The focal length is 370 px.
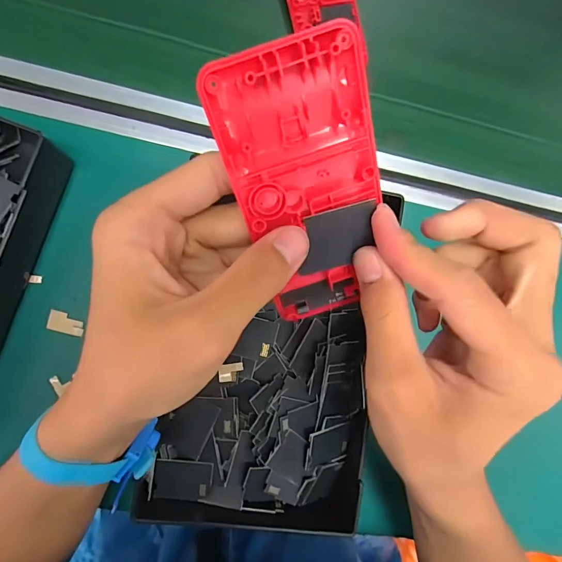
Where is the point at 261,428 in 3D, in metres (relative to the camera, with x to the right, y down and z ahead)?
(-0.015, 0.109, 0.275)

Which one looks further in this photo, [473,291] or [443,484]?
[443,484]

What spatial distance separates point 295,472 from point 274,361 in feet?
0.278

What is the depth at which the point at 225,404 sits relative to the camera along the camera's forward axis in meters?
0.272

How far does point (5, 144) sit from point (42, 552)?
277 mm

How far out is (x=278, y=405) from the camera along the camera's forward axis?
0.276m

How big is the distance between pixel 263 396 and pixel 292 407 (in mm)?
24

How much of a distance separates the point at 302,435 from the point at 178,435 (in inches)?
3.63

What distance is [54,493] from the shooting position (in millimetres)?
197

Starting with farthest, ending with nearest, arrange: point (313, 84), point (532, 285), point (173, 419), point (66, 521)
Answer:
point (173, 419) > point (66, 521) > point (532, 285) > point (313, 84)

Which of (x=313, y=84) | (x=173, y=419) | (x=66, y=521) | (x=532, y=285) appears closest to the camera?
(x=313, y=84)

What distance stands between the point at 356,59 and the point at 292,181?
50 mm

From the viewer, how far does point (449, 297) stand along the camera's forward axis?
0.485ft

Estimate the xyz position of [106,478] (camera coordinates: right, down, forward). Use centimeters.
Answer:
(-9.6, 10.8, 20.3)

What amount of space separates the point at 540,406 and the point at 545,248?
6.7 cm

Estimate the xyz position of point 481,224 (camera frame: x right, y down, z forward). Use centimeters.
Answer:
(9.0, -2.5, 16.6)

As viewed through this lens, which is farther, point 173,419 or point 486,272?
point 173,419

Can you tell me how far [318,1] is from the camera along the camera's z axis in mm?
329

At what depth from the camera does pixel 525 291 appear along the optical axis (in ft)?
0.539

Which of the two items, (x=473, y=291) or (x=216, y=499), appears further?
(x=216, y=499)

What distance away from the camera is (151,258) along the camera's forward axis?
149 millimetres

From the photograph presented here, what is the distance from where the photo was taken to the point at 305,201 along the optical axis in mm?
161

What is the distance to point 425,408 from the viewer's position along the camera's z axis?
16.1 cm
